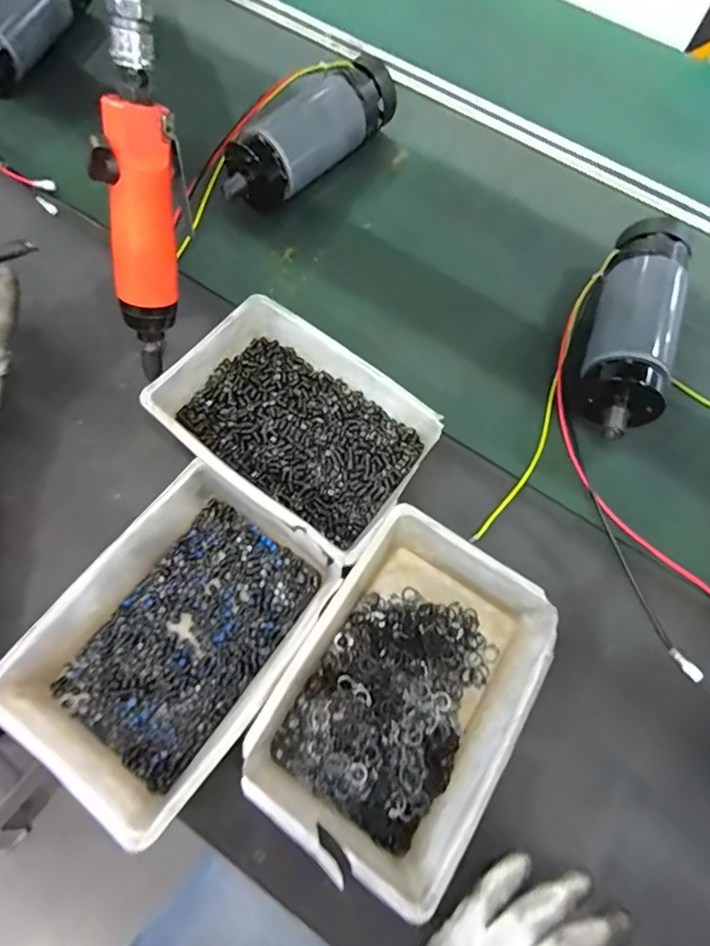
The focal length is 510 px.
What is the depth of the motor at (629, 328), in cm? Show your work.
Edges: (655, 217), (609, 438)
Actual size across the view ~ 21.0 cm
Size in pixels = sqrt((655 - 609)**2 + (438 - 217)**2) = 226 px
Depth = focal length * actual size / size in pixels = 510 * 21.0 / 226 = 47.4 cm
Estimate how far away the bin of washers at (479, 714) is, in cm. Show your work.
Edges: (501, 563), (320, 869)
Actual size across the view ~ 24.0 cm
Size in pixels = sqrt((501 - 320)**2 + (869 - 563)**2) = 356 px
Depth = focal length * actual size / size in pixels = 510 * 24.0 / 356 = 34.4 cm
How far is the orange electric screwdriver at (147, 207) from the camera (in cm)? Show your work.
Edges: (100, 97), (161, 373)
Actual size across the view ~ 19.7 cm
Size in pixels = sqrt((161 - 100)**2 + (373 - 97)**2) = 283 px
Depth = focal length * actual size / size in pixels = 510 * 19.7 / 283 = 35.5 cm
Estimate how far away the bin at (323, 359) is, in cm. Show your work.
Edges: (192, 347), (400, 496)
Actual size across the view ~ 20.8 cm
Size in pixels = sqrt((400 - 192)**2 + (496 - 347)**2) = 256 px
Depth = focal length * actual size / size in pixels = 510 * 20.8 / 256 = 41.4 cm
